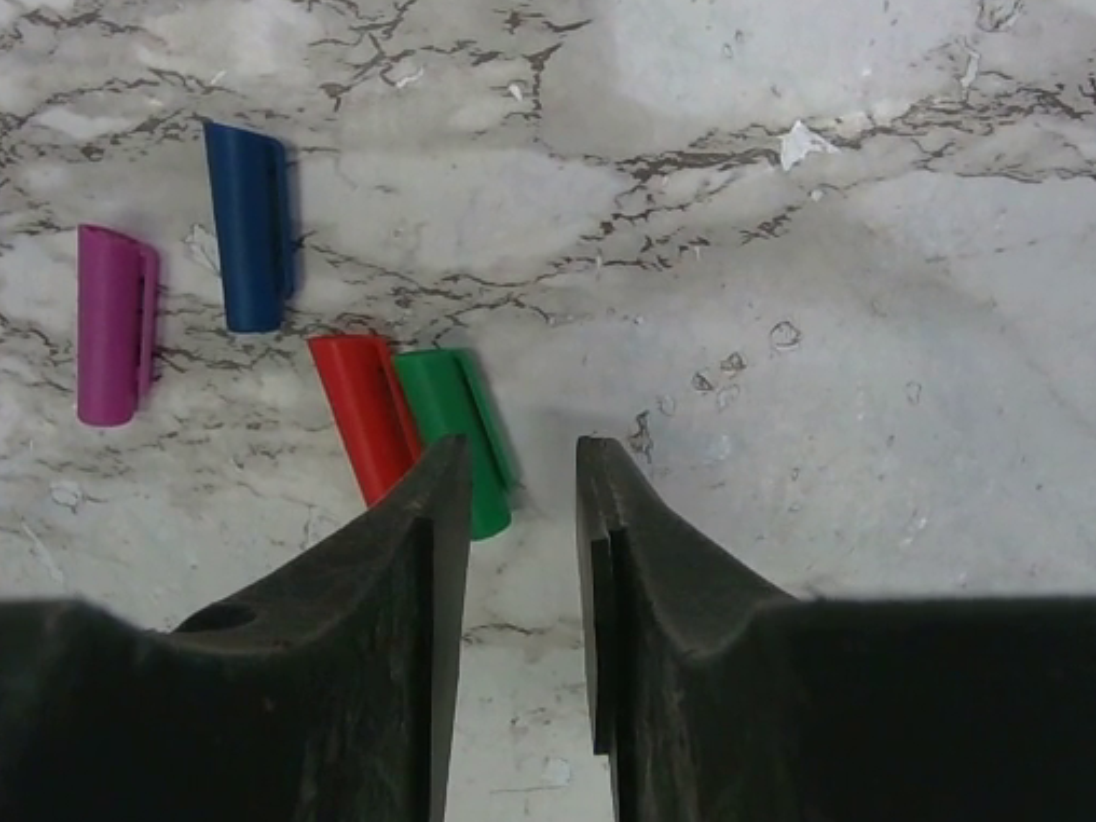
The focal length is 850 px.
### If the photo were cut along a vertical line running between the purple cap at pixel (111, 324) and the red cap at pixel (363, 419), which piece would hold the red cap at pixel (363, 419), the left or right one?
Right

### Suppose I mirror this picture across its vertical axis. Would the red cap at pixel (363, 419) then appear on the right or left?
Right

